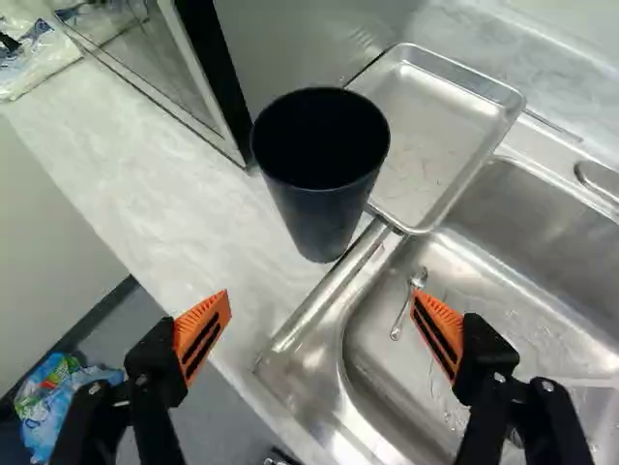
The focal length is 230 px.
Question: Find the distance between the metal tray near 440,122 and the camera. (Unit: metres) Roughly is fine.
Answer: around 0.37 meters

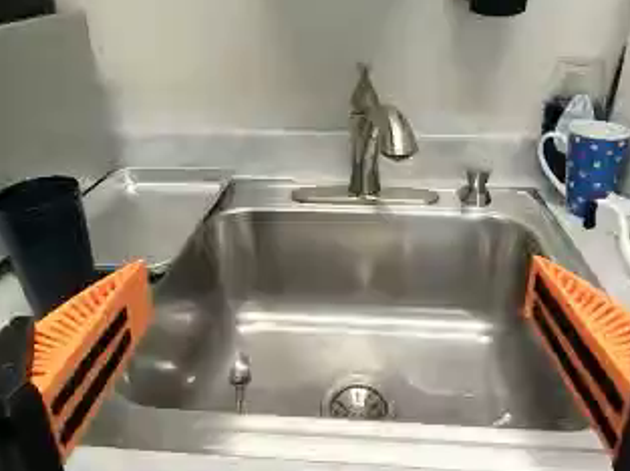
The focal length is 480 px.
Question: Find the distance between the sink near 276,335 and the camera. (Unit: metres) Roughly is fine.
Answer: around 0.87 meters

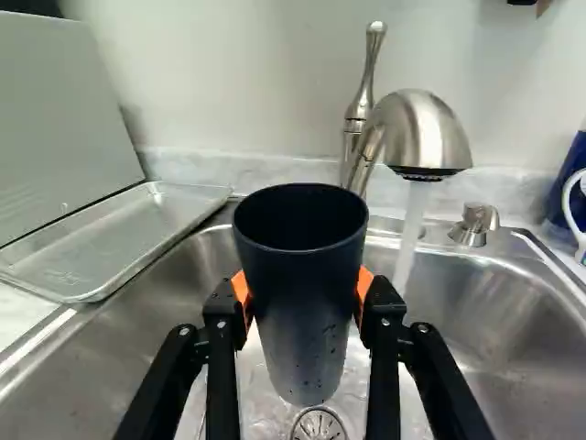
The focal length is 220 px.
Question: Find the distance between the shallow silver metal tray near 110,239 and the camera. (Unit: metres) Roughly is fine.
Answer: around 0.36 meters

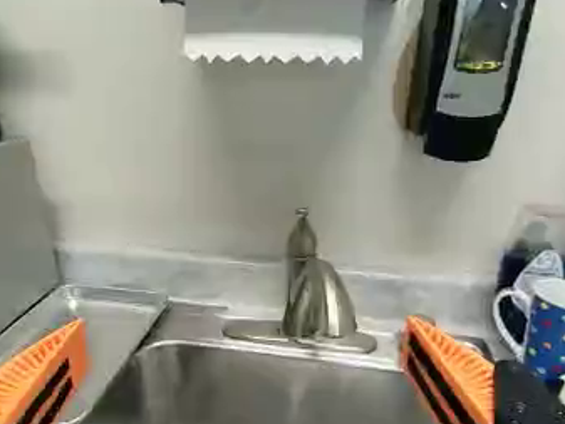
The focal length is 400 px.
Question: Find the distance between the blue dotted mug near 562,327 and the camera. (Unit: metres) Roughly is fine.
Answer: around 0.56 meters

